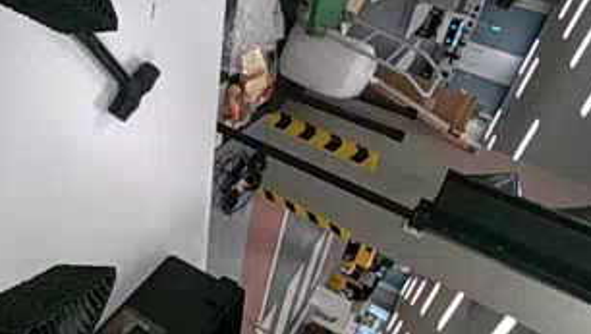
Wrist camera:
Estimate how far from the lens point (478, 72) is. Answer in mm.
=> 11708 mm
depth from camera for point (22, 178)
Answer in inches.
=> 15.0 in
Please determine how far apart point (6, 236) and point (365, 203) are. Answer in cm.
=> 254.0 cm
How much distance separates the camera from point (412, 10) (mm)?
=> 6091 mm
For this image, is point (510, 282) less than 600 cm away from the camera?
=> yep
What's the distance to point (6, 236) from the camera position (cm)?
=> 39.2 cm
